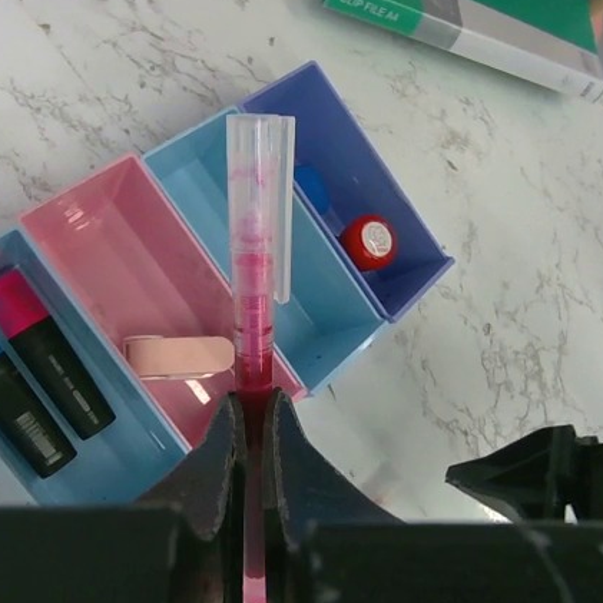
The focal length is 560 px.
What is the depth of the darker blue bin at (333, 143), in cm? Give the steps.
Real size ≈ 16.7 cm
Opposite edges: (275, 84), (421, 294)
Apparent size = √((421 - 275)² + (294 - 84)²) = 256 px
Depth = focal length · real size / apparent size = 560 · 16.7 / 256 = 36.5 cm
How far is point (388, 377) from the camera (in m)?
0.445
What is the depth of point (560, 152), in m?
0.576
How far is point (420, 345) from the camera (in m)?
0.463
